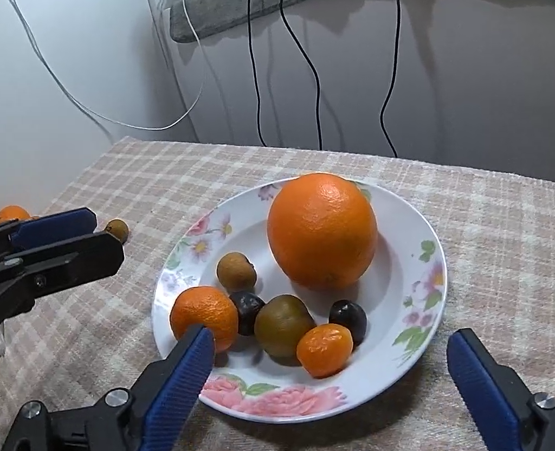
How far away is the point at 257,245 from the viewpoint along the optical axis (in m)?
0.244

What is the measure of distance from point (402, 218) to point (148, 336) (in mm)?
194

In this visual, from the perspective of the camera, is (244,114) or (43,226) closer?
(43,226)

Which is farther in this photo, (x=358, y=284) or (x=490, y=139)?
(x=490, y=139)

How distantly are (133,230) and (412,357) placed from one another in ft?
0.938

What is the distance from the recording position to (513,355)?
142mm

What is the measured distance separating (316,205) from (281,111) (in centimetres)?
43.0

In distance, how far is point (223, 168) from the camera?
1.192 ft

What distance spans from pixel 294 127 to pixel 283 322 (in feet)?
1.508

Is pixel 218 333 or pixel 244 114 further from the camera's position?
pixel 244 114

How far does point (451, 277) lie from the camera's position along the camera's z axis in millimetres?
194

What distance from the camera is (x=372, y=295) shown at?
0.630ft

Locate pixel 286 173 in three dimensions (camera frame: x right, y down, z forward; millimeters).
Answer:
(9, -51, 326)

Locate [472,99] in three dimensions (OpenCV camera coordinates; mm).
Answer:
(257, -177, 373)

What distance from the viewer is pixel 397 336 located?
0.151m

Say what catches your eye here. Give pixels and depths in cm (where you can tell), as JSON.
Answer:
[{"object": "white flowered plate", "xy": [412, 246], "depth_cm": 18.9}, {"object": "greenish fruit", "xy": [283, 327], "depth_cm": 16.6}, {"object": "small tangerine", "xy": [324, 350], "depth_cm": 14.9}, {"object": "mandarin", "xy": [205, 317]}, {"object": "brown longan", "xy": [234, 269], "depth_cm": 21.2}]

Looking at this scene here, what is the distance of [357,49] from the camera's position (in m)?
0.415

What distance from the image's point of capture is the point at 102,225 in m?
0.345
